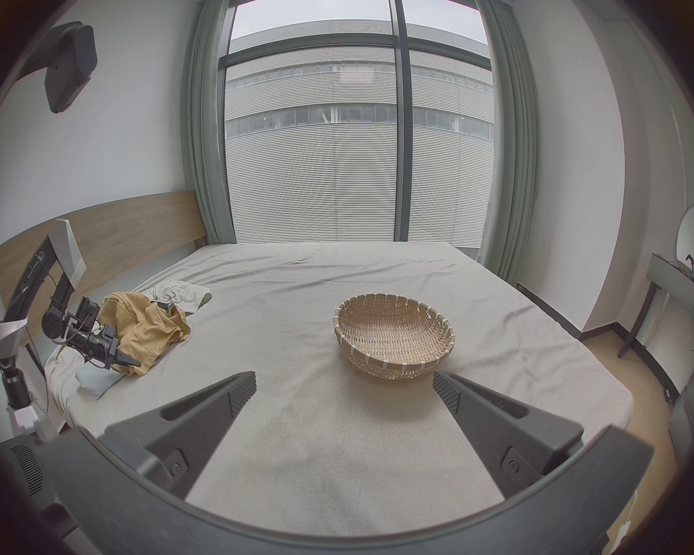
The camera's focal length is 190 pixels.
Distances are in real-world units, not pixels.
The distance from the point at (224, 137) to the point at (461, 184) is 1917mm.
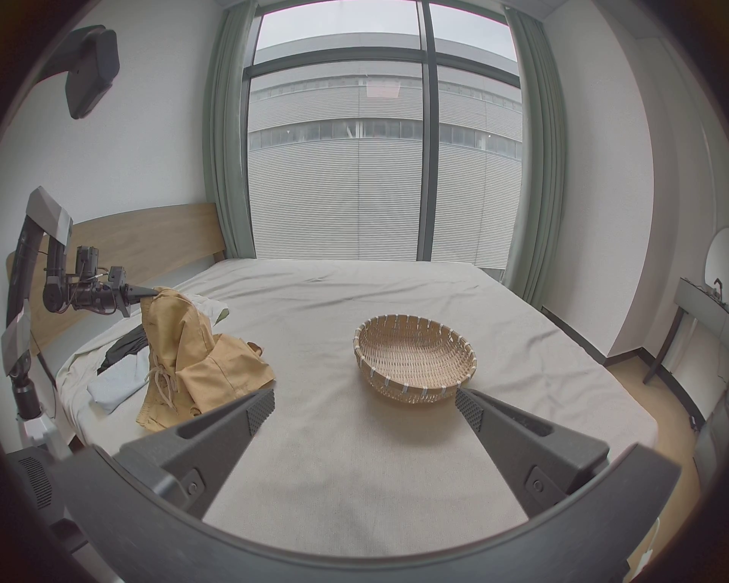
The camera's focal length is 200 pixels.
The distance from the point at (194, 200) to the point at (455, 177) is 1921mm.
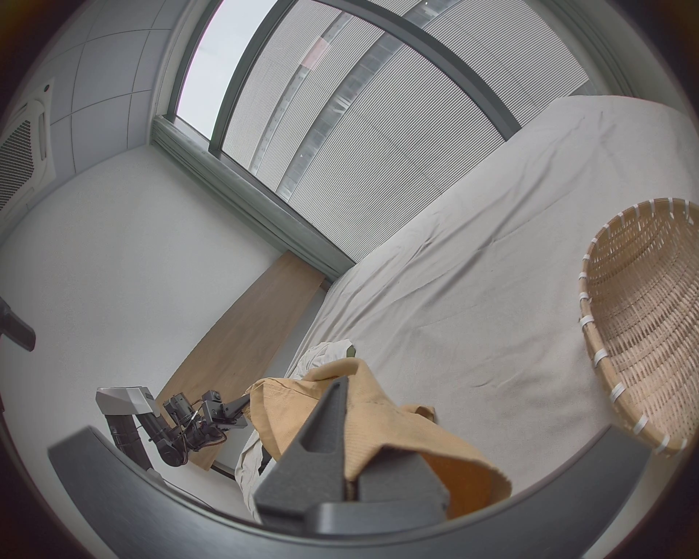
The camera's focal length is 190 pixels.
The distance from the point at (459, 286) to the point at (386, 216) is 944mm.
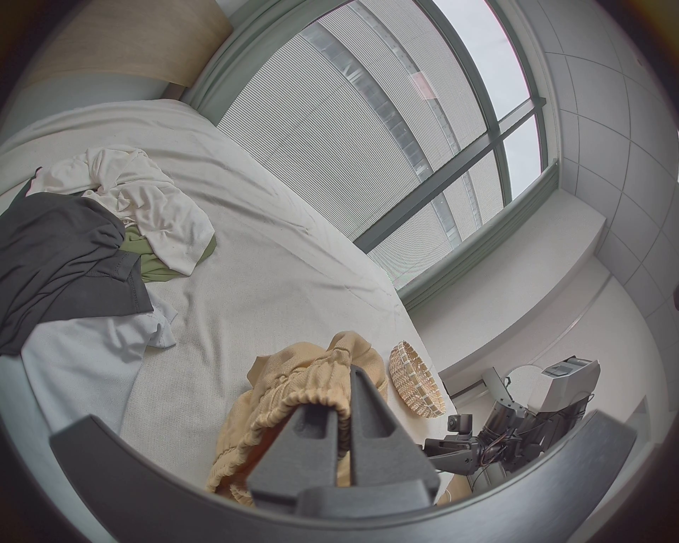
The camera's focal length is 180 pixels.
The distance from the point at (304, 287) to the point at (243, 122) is 1068mm.
